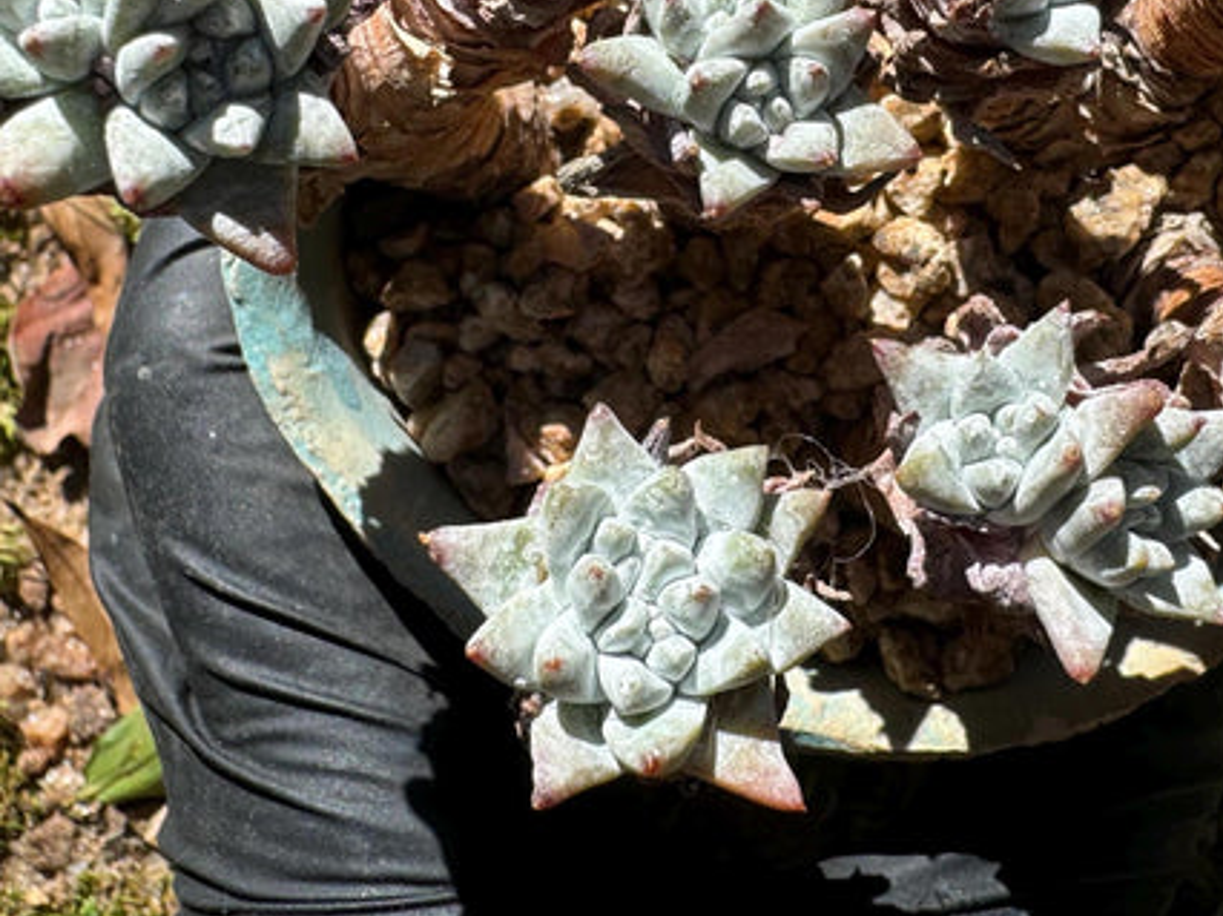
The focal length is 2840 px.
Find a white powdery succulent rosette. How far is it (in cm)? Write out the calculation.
Location: (647, 615)
Endpoints: (558, 478), (782, 808)
Apparent size = √((782 − 558)² + (808 − 478)²) = 399 px
Actual size ≈ 4.1 cm
Depth = focal length × actual size ÷ apparent size = 2840 × 4.1 ÷ 399 = 29.2 cm
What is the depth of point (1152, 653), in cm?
34.6
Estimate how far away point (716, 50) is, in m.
0.29
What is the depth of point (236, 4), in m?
0.27
